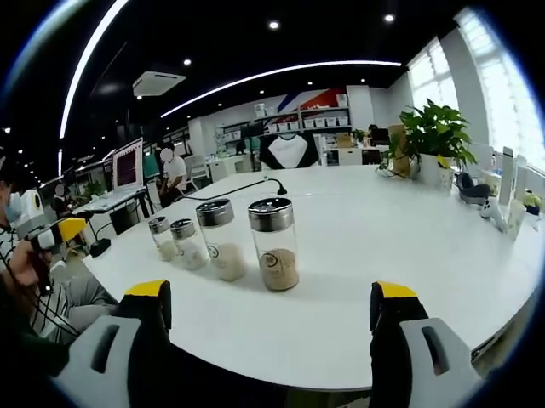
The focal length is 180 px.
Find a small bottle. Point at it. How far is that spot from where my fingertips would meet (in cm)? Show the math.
Where the fingertips would meet: pixel (285, 276), depth ≈ 12.8 cm
Small bottle: pixel (271, 214), depth ≈ 19.6 cm
Forward = object depth − fingertip depth = 19.6 − 12.8 = 6.8 cm
Right of the fingertips ≈ -1.1 cm
Down from the fingertips ≈ -4.3 cm
Straight-line distance = √(forward² + right² + down²) = √(6.8² + (-1.1)² + (-4.3)²) = 8.1 cm
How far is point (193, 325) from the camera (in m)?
0.176
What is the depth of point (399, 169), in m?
0.690
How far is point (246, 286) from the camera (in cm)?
24.9
